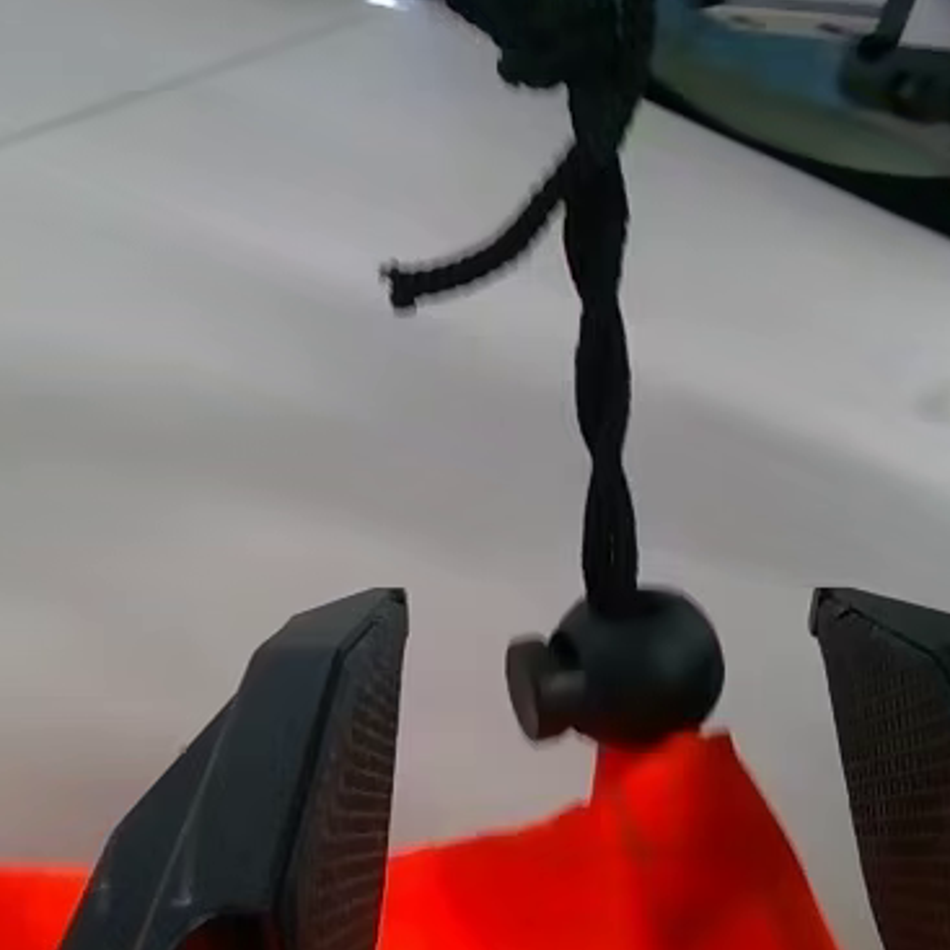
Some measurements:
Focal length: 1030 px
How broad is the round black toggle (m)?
0.014
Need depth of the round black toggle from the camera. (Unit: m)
0.108
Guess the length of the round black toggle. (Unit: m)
0.024
